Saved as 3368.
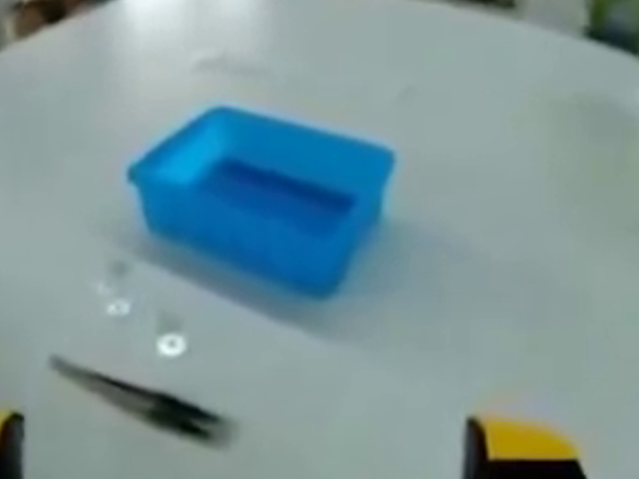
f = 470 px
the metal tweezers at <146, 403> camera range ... 24.4 cm
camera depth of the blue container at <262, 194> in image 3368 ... 38.9 cm
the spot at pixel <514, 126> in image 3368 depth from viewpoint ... 51.7 cm
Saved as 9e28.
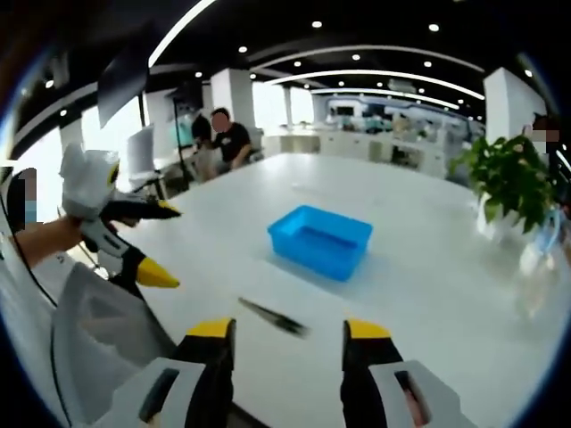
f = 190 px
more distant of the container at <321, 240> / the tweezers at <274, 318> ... the container
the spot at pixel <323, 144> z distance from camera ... 257.2 cm
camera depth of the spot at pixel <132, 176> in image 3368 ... 31.4 cm
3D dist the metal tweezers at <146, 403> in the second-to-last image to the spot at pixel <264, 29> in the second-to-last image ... 66.6 cm
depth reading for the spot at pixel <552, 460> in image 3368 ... 8.6 cm
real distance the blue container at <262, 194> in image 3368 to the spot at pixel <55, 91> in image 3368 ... 38.2 cm
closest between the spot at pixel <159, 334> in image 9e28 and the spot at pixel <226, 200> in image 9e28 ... the spot at pixel <159, 334> in image 9e28
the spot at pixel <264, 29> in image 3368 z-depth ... 73.2 cm
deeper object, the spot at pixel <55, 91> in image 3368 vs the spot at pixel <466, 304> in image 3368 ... the spot at pixel <55, 91> in image 3368
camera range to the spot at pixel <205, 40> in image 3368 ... 68.1 cm
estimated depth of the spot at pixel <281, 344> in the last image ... 21.6 cm
